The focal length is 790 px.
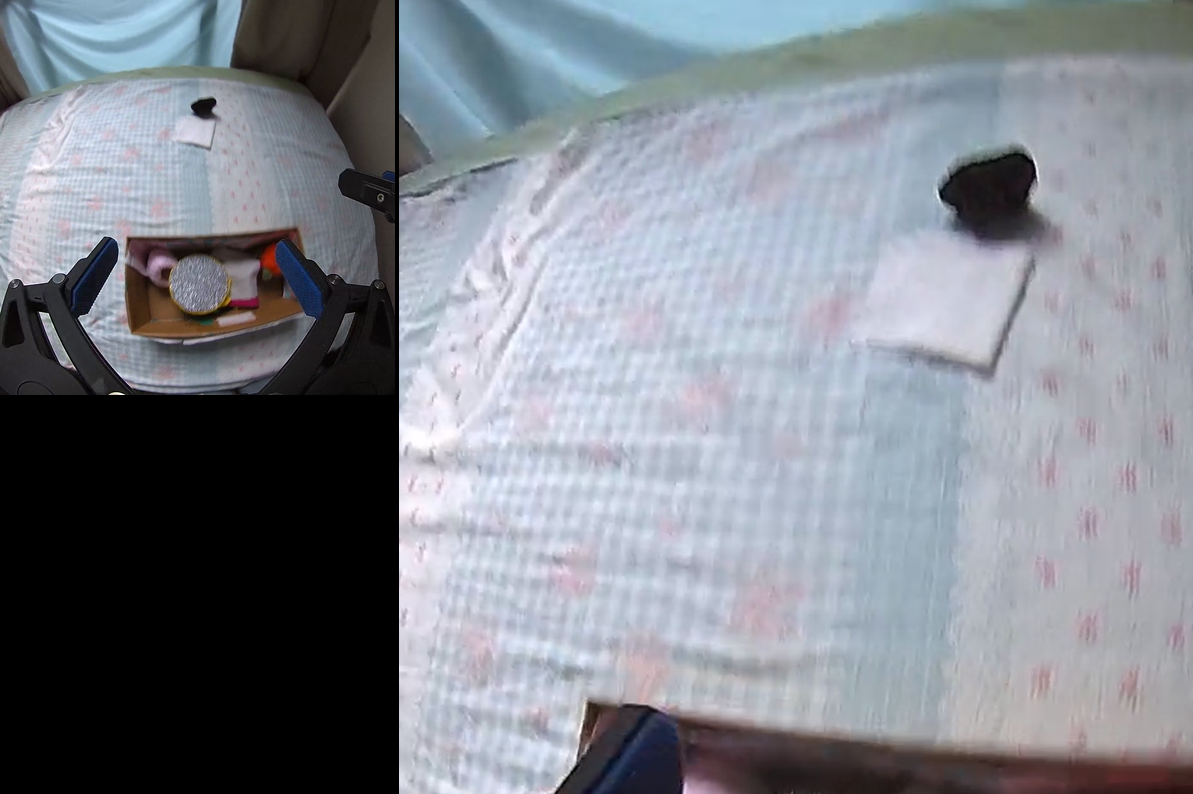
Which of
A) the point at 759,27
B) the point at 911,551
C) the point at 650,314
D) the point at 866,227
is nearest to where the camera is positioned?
the point at 911,551

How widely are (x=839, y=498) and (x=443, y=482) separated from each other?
397 mm

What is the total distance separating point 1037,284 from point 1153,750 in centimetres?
31.3

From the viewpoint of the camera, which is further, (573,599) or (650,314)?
(650,314)

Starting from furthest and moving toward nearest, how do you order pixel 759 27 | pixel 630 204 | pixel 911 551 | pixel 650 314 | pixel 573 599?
pixel 759 27
pixel 630 204
pixel 650 314
pixel 573 599
pixel 911 551

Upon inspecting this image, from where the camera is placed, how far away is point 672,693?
0.47 m

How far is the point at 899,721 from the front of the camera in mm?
407

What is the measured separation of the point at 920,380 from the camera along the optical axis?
51.1 cm

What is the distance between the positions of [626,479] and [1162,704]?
39.8cm

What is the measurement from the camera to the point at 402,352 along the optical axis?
81.9 centimetres

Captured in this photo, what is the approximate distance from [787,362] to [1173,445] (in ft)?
0.90

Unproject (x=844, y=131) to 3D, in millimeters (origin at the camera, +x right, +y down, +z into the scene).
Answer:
(33, -237, 673)

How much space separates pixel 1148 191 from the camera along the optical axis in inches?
20.33

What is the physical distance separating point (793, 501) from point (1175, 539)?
24.0 cm

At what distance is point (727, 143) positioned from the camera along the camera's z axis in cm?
72.9

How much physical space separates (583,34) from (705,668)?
100.6 cm

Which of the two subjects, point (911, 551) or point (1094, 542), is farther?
point (911, 551)

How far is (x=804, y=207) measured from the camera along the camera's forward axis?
0.64 m

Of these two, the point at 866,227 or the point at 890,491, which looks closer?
the point at 890,491

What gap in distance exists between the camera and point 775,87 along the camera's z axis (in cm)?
75.6

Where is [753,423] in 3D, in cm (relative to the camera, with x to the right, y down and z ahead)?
(-3.0, 1.8, 55.0)

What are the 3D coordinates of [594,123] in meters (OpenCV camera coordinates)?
(-0.245, -0.313, 0.849)

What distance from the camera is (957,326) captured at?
51.6 cm
